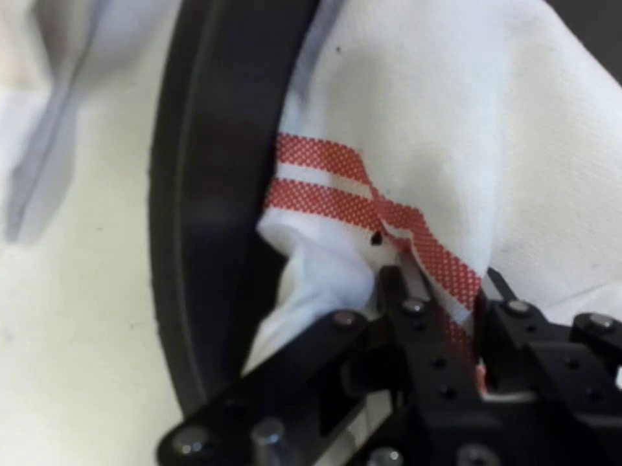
(1) How far is the inner wall at (224, 149) from where the picture was taken? I need it in cm.
Solution: Roughly 12.9 centimetres.
(2) Would you say the spot at pixel (81, 258) sits under 20 centimetres away from the camera? Answer yes or no.
Solution: Yes.
(3) How far off is the spot at pixel (398, 114) from whoever took this picture? I need it in cm.
Solution: Roughly 14.2 centimetres.
(4) Compute the depth of the spot at pixel (262, 177) in camera coordinates. I need it in cm.
Solution: Roughly 15.4 centimetres.
(5) Give me the range from the camera to the spot at pixel (541, 285). I need it in cm.
Solution: Roughly 15.1 centimetres.
